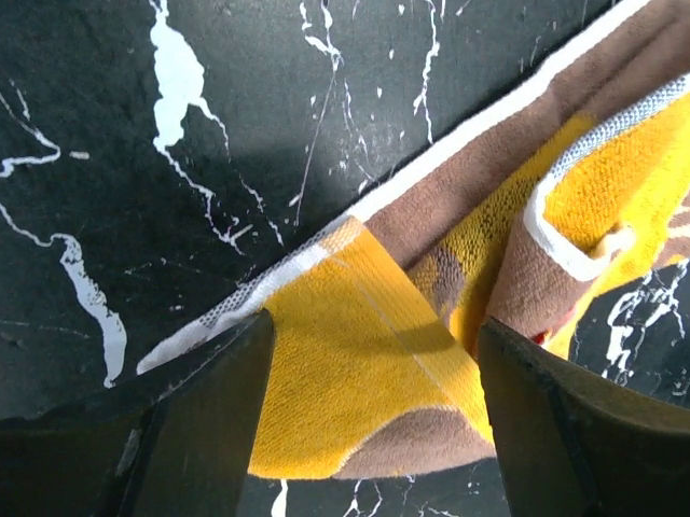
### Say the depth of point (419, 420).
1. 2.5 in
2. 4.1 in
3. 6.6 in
3

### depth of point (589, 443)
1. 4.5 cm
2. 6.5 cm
2

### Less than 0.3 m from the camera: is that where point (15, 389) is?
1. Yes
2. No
1

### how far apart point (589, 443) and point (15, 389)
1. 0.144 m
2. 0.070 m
1

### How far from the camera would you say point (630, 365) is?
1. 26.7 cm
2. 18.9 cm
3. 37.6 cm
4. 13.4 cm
1

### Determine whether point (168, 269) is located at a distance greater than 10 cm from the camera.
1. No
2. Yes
2

